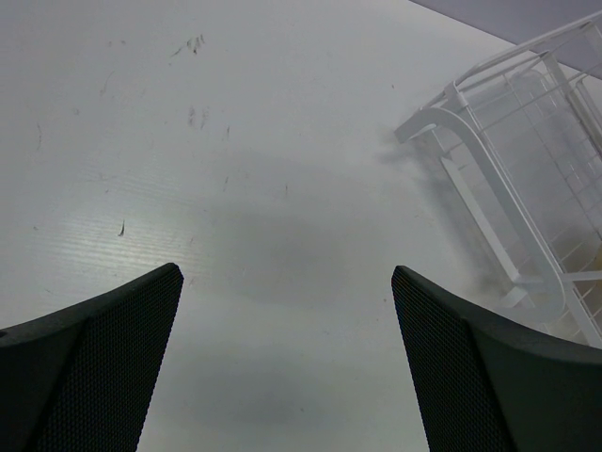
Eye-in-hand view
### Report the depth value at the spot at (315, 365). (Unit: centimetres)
36.8 cm

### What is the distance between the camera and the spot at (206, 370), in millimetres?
336 mm

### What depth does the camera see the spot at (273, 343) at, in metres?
0.360 m

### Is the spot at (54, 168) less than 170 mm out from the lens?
No

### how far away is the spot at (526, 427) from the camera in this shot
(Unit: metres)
0.064 m

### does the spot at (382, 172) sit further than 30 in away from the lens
No

